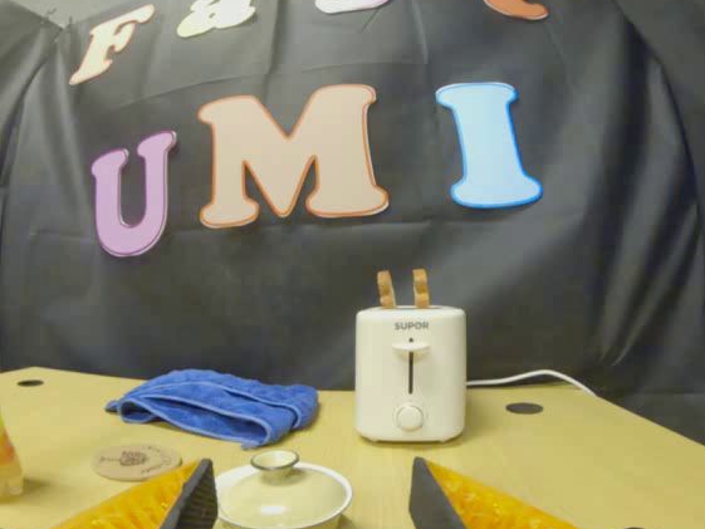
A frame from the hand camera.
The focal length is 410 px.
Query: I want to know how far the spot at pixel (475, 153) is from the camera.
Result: 73.6 centimetres.
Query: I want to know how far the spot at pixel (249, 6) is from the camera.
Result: 81.9 centimetres.
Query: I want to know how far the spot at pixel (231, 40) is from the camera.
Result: 81.0 centimetres.
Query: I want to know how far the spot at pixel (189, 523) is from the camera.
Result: 9.0 centimetres.
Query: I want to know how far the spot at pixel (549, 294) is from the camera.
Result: 66.3 centimetres.
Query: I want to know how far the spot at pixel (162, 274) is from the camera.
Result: 78.2 centimetres.
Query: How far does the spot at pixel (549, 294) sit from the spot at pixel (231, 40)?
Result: 93.4 centimetres.
